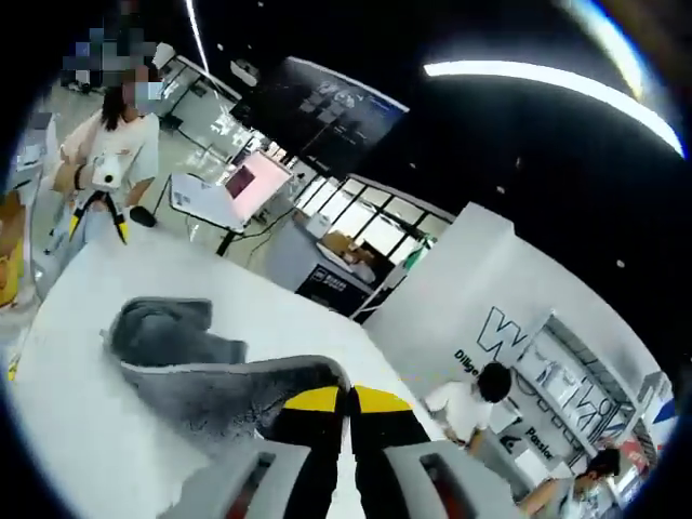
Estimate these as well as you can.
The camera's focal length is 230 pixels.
Is it more than 3 m from the camera to the spot at pixel (385, 230)?
Answer: yep
How far does the spot at pixel (497, 427) sit from the spot at pixel (454, 434)? A rough figure will do.
Answer: 0.84 m
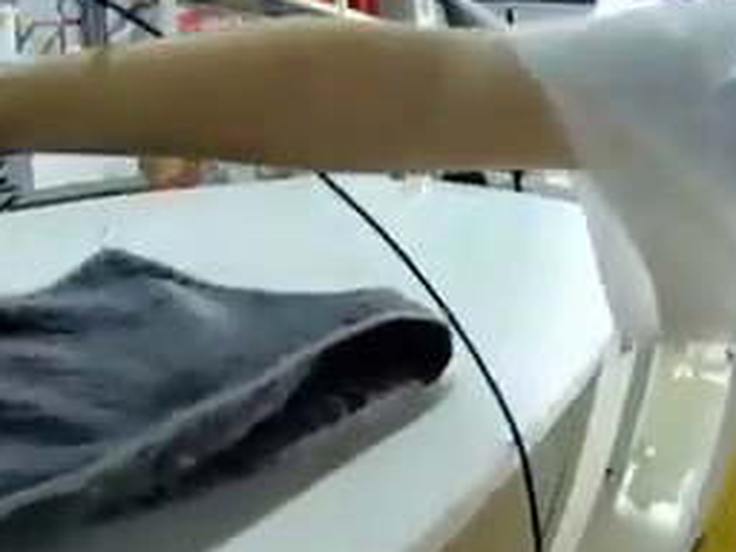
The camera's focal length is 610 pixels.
Is it more than 0.14 m from the camera to the spot at pixel (403, 102)?
Answer: yep
How far does the spot at pixel (452, 139) sit from the spot at pixel (33, 191)? A rough figure will do.
Answer: 2.56 m
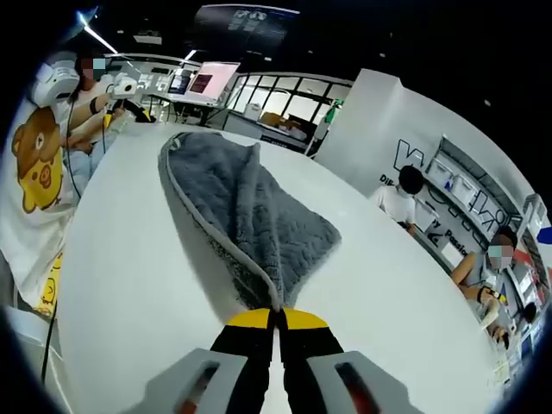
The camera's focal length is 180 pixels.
Is it more than 0.38 m from the camera to the spot at pixel (376, 214)?
Answer: yep
How far does the spot at pixel (393, 249) sit from the spot at pixel (384, 247)? A rough figure will do.
Answer: 0.06 m
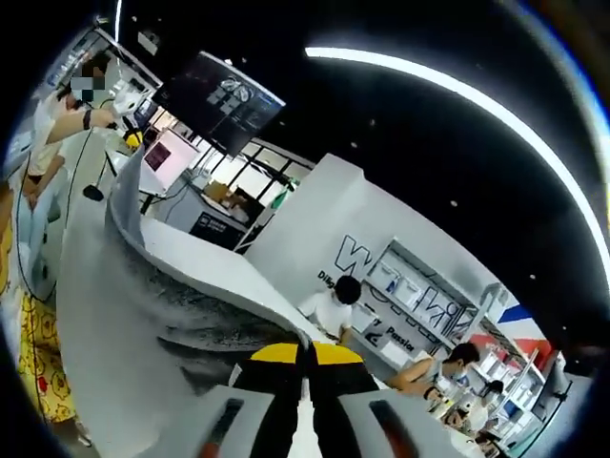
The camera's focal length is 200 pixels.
Is it more than 1.3 m from the camera to the spot at pixel (405, 288)?
Answer: yep
How far does the spot at pixel (176, 206) sit from the spot at pixel (320, 281)? A rough figure will do.
Answer: 2.49 m
